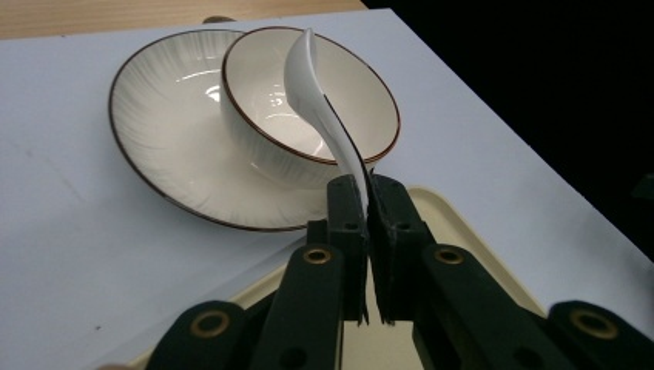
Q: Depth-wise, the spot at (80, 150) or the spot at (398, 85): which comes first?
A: The spot at (80, 150).
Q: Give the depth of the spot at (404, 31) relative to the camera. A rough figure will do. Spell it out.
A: Forty-six centimetres.
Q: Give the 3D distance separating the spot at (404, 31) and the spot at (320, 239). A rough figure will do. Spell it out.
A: Forty-six centimetres.
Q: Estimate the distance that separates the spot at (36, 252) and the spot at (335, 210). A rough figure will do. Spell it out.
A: Seventeen centimetres.
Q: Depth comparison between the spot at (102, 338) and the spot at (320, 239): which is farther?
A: The spot at (102, 338).
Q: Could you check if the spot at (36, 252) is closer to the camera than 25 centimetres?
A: Yep.
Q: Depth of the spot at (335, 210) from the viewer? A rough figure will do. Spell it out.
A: Nine centimetres.
